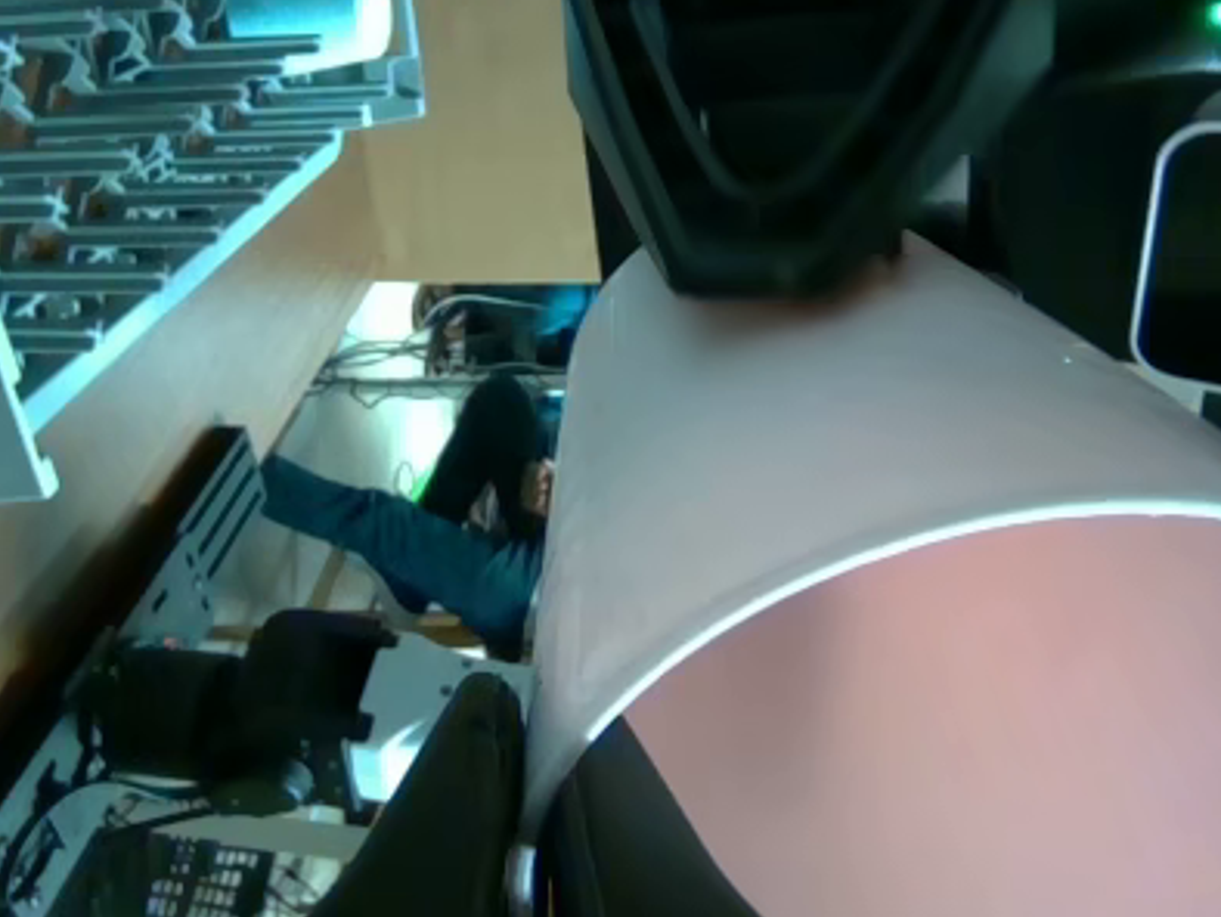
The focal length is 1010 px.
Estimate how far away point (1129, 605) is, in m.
0.104
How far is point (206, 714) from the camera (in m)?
0.466
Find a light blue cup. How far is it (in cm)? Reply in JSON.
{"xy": [305, 10], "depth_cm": 60.2}
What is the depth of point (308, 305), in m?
0.799
